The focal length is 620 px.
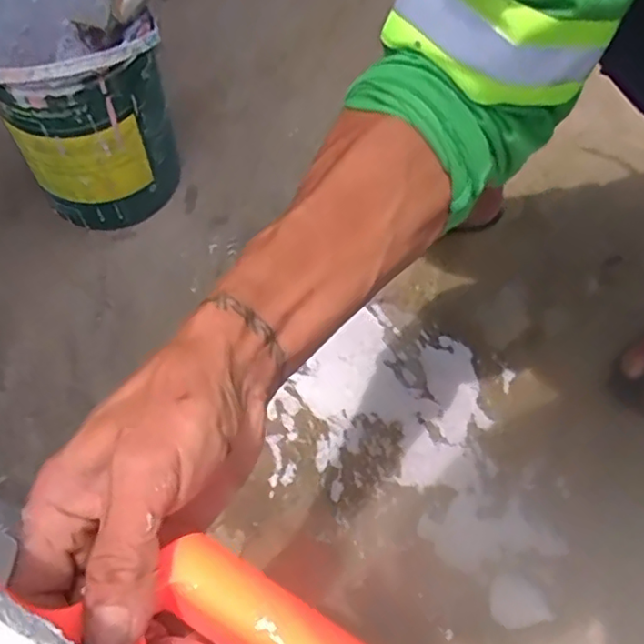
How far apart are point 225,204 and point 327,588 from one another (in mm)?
448

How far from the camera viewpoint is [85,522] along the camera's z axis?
20.9 centimetres

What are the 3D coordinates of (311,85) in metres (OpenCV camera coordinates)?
(-0.016, -0.293, 0.833)

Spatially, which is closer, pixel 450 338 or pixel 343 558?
pixel 343 558

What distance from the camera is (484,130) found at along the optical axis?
13.90 inches

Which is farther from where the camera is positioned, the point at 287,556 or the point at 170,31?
the point at 170,31

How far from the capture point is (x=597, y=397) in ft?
2.050

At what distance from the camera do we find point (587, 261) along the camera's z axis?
738mm

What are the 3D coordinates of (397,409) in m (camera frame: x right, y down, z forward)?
(0.076, 0.092, 0.632)

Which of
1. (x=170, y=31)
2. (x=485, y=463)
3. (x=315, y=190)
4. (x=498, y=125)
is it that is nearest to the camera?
(x=315, y=190)

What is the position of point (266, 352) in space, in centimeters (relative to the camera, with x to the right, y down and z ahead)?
(-2.4, 1.4, 26.3)

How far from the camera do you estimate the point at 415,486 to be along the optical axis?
58.7 centimetres

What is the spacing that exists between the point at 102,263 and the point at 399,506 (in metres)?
0.419

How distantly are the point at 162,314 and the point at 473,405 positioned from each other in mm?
340

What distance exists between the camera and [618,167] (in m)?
0.801

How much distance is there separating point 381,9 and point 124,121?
431 mm

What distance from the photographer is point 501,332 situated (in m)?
0.685

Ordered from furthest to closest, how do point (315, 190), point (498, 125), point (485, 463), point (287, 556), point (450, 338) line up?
1. point (450, 338)
2. point (485, 463)
3. point (287, 556)
4. point (498, 125)
5. point (315, 190)

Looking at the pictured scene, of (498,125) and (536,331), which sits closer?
(498,125)

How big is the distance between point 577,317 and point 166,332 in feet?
1.450

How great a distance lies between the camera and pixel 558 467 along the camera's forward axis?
599 mm

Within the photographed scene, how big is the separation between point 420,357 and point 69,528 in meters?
0.498

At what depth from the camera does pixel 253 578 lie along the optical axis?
0.207 metres
